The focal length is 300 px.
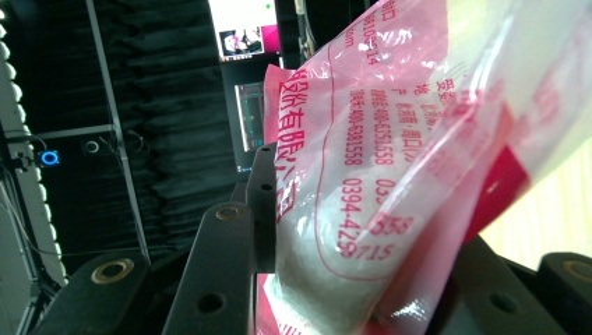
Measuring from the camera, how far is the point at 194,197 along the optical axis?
11.092ft

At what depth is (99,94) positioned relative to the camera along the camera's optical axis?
10.655 feet

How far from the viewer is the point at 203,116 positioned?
3.187 metres

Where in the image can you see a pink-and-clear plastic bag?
(391,159)

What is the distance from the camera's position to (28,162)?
120.14 inches

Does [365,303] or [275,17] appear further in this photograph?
[275,17]

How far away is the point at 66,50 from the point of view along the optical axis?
316.9 cm

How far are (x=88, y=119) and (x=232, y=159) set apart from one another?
166.3 centimetres

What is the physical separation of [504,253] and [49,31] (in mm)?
4240

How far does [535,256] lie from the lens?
0.311 meters

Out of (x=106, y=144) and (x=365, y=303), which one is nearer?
(x=365, y=303)

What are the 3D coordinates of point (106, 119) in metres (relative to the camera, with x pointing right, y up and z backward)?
(-2.072, 0.530, -3.297)

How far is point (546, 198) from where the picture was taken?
0.943 ft

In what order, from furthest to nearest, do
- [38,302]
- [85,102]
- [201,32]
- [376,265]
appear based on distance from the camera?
[85,102], [201,32], [38,302], [376,265]

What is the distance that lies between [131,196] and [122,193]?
143 mm

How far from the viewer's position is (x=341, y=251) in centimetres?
6.8

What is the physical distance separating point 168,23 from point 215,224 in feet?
11.614

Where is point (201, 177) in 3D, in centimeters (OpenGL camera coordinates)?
(-103.1, -11.2, -331.6)
